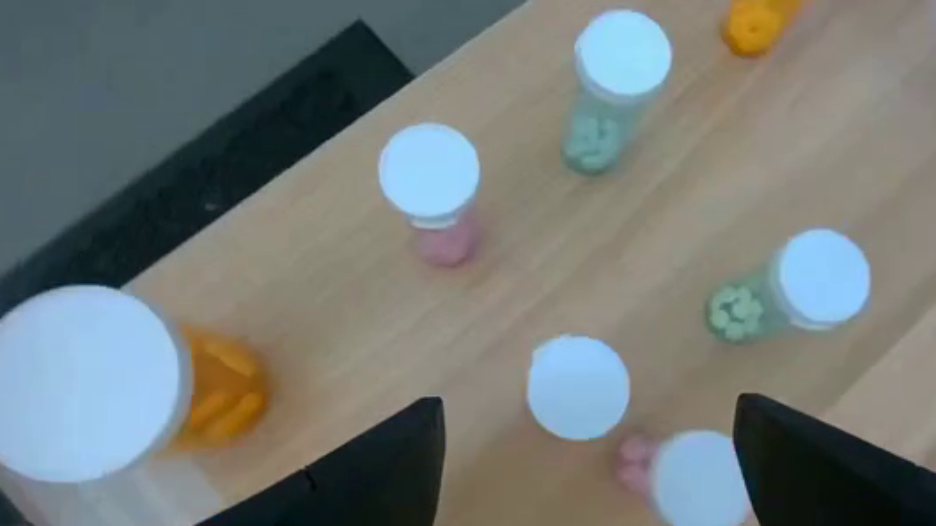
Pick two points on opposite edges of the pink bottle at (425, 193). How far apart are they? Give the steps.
Actual size ~ 2.3 cm
Opposite edges: (383, 193), (474, 193)
Size in the image = 474 - 383 = 91 px
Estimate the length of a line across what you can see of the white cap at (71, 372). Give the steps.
Actual size ~ 4.4 cm
Opposite edges: (32, 298), (122, 466)
Size in the image = sqrt((122 - 32)**2 + (466 - 298)**2) = 191 px
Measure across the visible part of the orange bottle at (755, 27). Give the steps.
Actual size ~ 2.4 cm
Opposite edges: (722, 27), (786, 27)
Size in the image = 786 - 722 = 64 px
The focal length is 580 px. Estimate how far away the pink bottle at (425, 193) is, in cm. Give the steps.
Distance from the camera = focal length * actual size / size in the image = 580 * 2.3 / 91 = 14.7 cm
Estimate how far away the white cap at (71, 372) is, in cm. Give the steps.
Distance from the camera = focal length * actual size / size in the image = 580 * 4.4 / 191 = 13.4 cm
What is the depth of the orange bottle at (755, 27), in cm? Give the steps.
Distance from the camera = focal length * actual size / size in the image = 580 * 2.4 / 64 = 21.8 cm
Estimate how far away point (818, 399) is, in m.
0.212
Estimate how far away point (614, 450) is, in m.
0.203
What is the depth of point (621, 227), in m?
0.215
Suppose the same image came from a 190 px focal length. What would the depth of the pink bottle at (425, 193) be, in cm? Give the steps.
Distance from the camera = focal length * actual size / size in the image = 190 * 2.3 / 91 = 4.8 cm
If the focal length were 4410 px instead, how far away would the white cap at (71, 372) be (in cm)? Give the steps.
Distance from the camera = focal length * actual size / size in the image = 4410 * 4.4 / 191 = 101.6 cm
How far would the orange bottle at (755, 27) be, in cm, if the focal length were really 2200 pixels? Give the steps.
Distance from the camera = focal length * actual size / size in the image = 2200 * 2.4 / 64 = 82.5 cm
